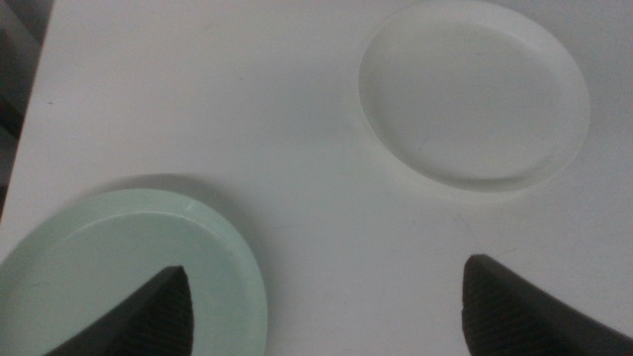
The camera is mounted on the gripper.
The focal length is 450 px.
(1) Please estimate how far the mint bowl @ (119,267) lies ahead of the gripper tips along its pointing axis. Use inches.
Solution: approx. 6.8 in
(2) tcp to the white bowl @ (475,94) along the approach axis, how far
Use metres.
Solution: approx. 0.282 m
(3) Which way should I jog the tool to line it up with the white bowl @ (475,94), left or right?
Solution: right
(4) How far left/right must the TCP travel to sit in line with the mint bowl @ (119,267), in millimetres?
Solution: 142 mm to the left
